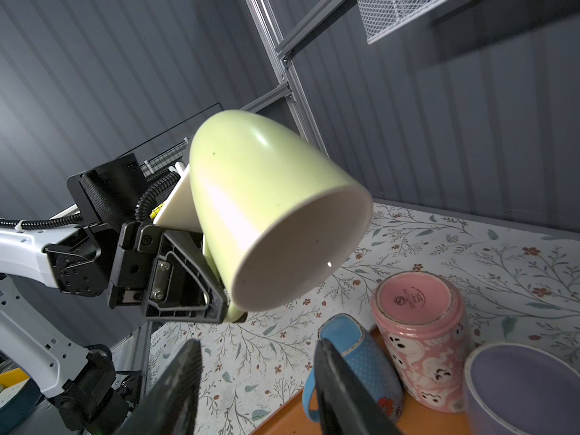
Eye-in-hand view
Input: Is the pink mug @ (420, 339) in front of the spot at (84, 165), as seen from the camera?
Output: yes
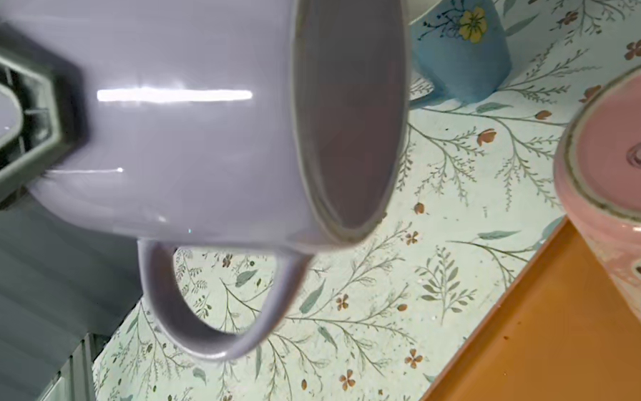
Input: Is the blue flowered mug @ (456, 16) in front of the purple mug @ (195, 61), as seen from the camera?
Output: no
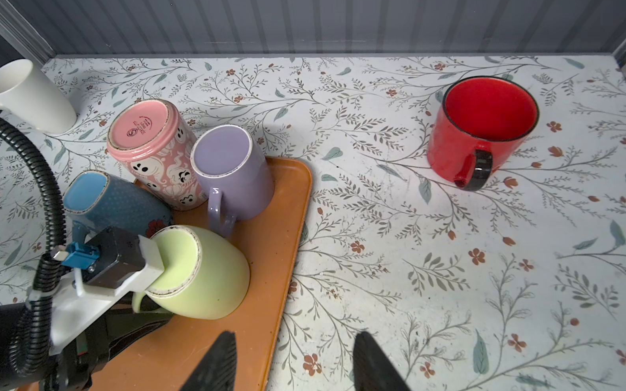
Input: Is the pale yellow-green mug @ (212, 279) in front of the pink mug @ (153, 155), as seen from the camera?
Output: yes
